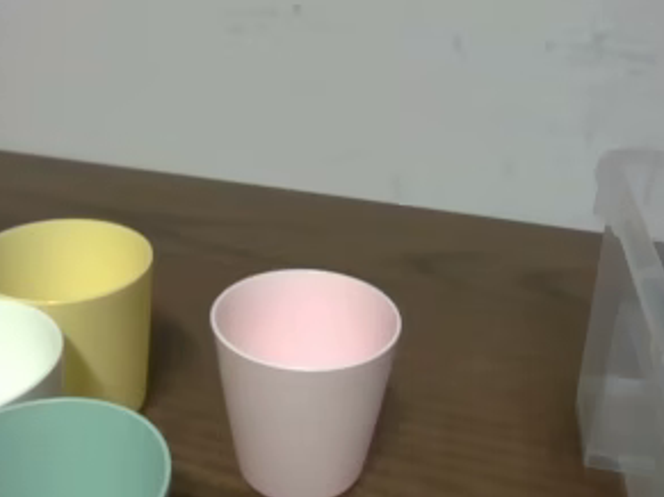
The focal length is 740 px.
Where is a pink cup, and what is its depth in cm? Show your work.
Pixel: (304, 324)
Edges: (296, 269), (337, 494)
Apparent span = √((337 − 296)² + (494 − 269)²) = 229 px
Real span ≈ 10.2 cm
Depth = focal length × real span ÷ apparent span = 740 × 10.2 ÷ 229 = 33.0 cm
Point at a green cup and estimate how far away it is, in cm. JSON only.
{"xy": [46, 479], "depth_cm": 25.5}
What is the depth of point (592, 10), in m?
0.53
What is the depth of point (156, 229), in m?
0.54
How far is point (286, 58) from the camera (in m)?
0.57
